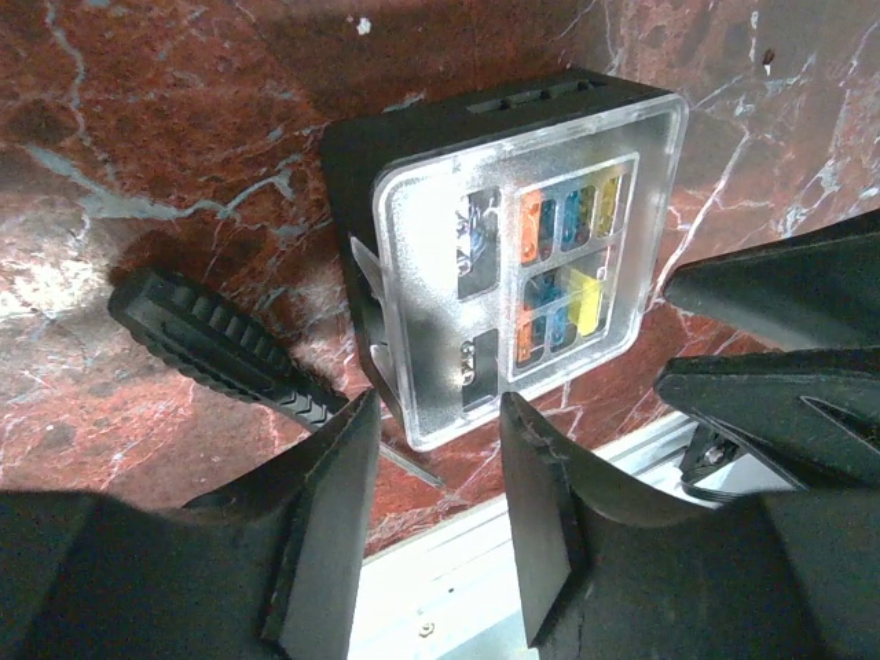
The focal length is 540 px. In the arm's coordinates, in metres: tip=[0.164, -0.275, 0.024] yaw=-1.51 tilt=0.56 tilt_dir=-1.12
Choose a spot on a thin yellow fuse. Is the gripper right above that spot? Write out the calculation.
Thin yellow fuse: pixel (585, 308)
Going straight down, the gripper lands at: (419, 396)
Offset right in the image ≈ 0.055 m
Offset up in the image ≈ 0.012 m
Image right, in the arm's axes = (cos(yaw), sin(yaw)) = (cos(-1.51), sin(-1.51)) = (0.061, -0.998)
Image up, in the arm's axes = (-sin(yaw), cos(yaw)) = (0.998, 0.061)
Move = offset right * image right + offset up * image up = 0.055 * (0.061, -0.998) + 0.012 * (0.998, 0.061) = (0.015, -0.054) m
Goal = tip + move = (0.164, -0.275) + (0.015, -0.054) = (0.179, -0.329) m
Distance to move = sqrt(0.015^2 + (-0.054)^2) = 0.056 m
Lined up (within 0.02 m)? 0.056 >= 0.02, so no
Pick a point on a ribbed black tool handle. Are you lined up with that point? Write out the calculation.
Ribbed black tool handle: pixel (184, 322)
Going straight down, the gripper lands at: (419, 396)
Offset right in the image ≈ -0.050 m
Offset up in the image ≈ 0.034 m
Image right, in the arm's axes = (cos(yaw), sin(yaw)) = (cos(-1.51), sin(-1.51)) = (0.061, -0.998)
Image up, in the arm's axes = (-sin(yaw), cos(yaw)) = (0.998, 0.061)
Move = offset right * image right + offset up * image up = -0.050 * (0.061, -0.998) + 0.034 * (0.998, 0.061) = (0.031, 0.052) m
Goal = tip + move = (0.164, -0.275) + (0.031, 0.052) = (0.195, -0.223) m
Distance to move = sqrt(0.031^2 + 0.052^2) = 0.061 m
Lined up (within 0.02 m)? 0.061 >= 0.02, so no
